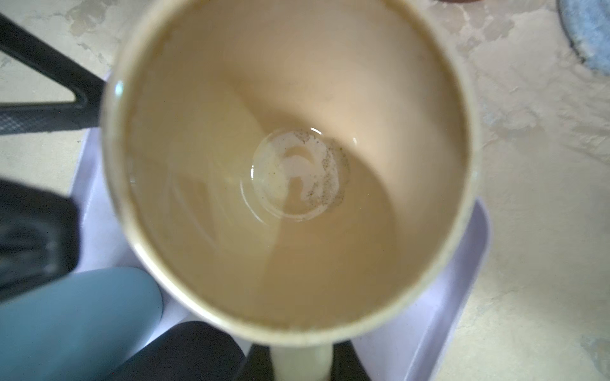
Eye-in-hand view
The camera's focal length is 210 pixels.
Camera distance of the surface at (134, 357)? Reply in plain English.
Around 11.9 cm.
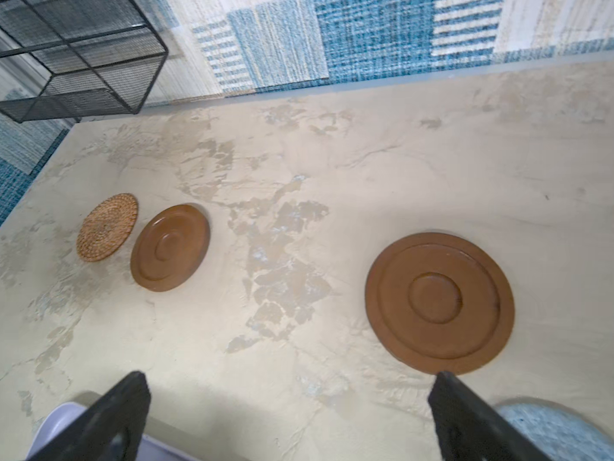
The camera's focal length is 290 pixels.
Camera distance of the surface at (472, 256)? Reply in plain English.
Around 25.2 cm.
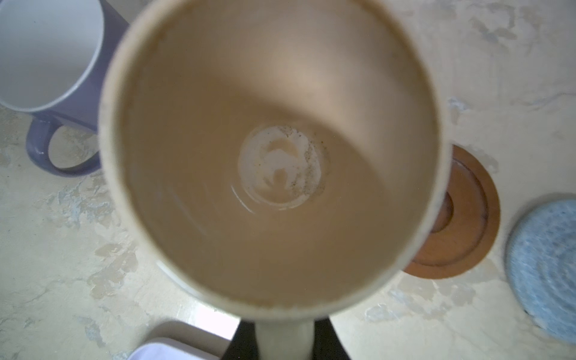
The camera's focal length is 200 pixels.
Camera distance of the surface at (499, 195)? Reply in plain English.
Around 17.7 cm.
